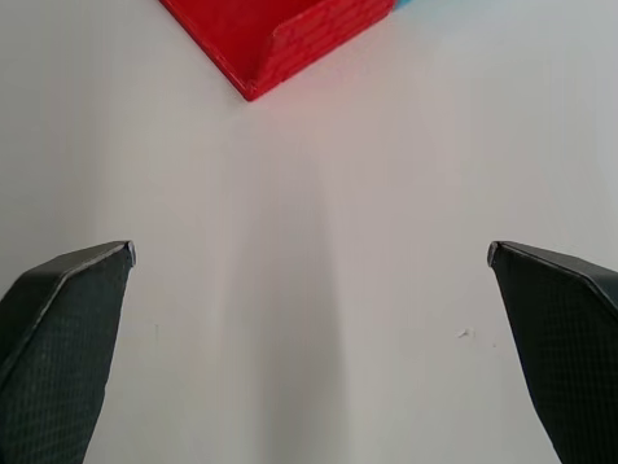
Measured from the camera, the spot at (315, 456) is 14 cm away.
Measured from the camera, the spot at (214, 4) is 18 cm away.
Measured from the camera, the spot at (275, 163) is 16 cm away.
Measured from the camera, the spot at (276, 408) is 14 cm away.
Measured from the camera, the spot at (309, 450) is 14 cm away.
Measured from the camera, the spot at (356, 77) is 19 cm away.
